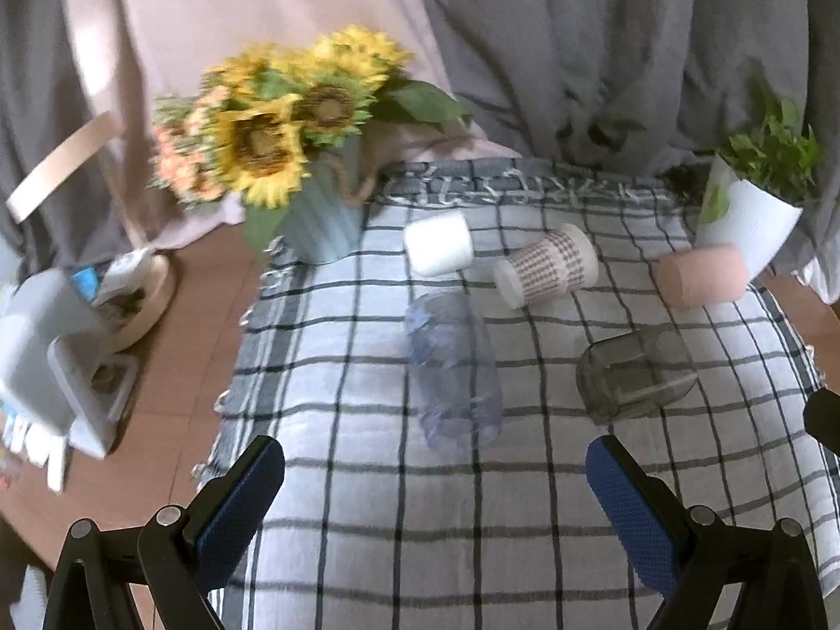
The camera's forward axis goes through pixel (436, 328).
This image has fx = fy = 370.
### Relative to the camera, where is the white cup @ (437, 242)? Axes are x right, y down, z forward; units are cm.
(0.2, -9.5, 37.6)

